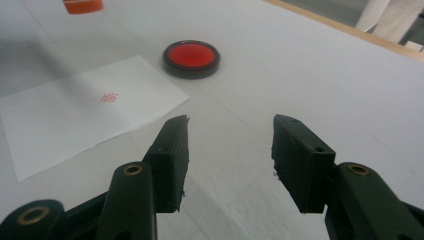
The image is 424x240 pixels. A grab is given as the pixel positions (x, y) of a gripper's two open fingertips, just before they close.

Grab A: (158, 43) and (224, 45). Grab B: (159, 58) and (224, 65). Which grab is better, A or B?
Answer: B

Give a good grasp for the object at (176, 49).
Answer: [[154, 60], [227, 62]]

